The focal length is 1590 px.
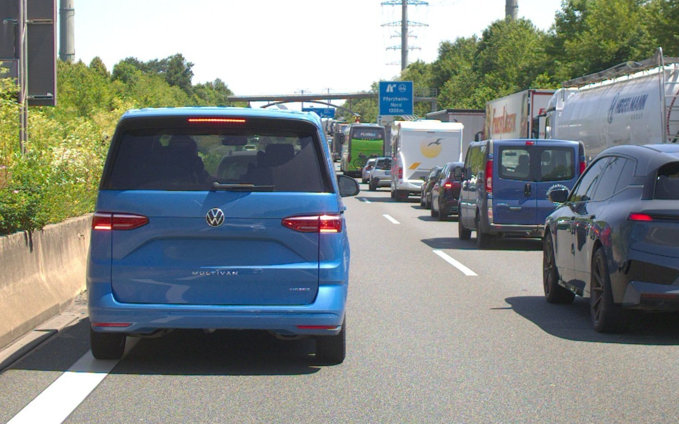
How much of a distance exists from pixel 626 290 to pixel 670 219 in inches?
32.6

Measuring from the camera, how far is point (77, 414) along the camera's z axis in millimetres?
9377

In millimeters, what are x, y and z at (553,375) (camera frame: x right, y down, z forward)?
(1540, 1171, 11523)

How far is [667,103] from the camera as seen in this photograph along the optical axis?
106ft

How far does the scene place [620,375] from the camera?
1149 cm

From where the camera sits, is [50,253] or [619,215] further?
[50,253]

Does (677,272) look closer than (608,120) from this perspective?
Yes

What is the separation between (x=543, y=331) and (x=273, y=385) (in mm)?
4331

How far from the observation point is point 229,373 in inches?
443

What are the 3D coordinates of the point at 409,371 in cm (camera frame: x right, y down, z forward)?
(51, 115, 1151)

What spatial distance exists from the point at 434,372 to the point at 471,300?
19.7ft

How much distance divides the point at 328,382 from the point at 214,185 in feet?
5.13

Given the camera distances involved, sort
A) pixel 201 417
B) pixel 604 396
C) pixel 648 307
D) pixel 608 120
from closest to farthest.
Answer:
pixel 201 417, pixel 604 396, pixel 648 307, pixel 608 120

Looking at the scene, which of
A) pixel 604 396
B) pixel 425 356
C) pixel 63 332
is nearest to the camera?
pixel 604 396

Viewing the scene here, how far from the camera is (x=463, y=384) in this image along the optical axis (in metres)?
10.9

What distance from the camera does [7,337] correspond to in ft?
41.1

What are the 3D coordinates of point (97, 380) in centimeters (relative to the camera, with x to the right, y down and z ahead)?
(-164, 114, 1078)

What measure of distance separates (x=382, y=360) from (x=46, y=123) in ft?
23.9

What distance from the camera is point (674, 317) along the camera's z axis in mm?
13818

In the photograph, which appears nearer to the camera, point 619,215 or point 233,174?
point 233,174

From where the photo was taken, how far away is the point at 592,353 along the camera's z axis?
42.0 feet

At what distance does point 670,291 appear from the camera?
13.1m

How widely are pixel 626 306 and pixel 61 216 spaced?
5.53m
